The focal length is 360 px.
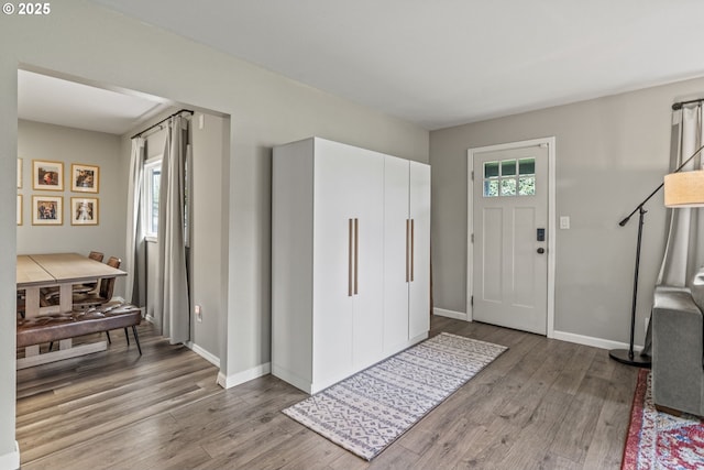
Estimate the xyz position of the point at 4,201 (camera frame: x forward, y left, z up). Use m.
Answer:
(1.80, 1.75, 0.17)

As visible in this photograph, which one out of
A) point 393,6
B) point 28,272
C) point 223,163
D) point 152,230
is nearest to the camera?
point 393,6

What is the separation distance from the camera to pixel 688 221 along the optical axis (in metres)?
3.06

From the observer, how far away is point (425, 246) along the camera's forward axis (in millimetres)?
3840

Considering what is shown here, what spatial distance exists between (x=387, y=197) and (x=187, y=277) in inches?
88.9

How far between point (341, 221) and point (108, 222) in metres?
4.61

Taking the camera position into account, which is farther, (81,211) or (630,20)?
(81,211)

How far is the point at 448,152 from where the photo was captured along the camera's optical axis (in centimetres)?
473

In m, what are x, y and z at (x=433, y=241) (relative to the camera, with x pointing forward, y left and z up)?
(4.89, -1.13, -0.09)

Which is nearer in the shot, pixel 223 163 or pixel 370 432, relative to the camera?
pixel 370 432

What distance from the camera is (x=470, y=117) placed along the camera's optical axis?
4.29m

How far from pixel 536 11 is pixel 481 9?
342 millimetres

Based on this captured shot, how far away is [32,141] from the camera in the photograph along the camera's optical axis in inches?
194

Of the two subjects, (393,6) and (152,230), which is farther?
(152,230)

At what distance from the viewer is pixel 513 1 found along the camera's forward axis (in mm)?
2051

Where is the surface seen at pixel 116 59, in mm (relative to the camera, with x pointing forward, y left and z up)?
(2137, 1417, 1051)

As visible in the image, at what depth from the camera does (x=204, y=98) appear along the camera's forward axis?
8.43 feet

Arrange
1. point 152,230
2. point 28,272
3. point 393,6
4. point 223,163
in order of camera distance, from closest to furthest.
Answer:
point 393,6
point 223,163
point 28,272
point 152,230

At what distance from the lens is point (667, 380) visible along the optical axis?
7.61ft

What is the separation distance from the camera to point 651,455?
194cm

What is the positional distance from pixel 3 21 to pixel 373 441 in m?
2.96

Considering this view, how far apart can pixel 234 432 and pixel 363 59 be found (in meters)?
2.79

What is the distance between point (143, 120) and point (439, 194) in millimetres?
4088
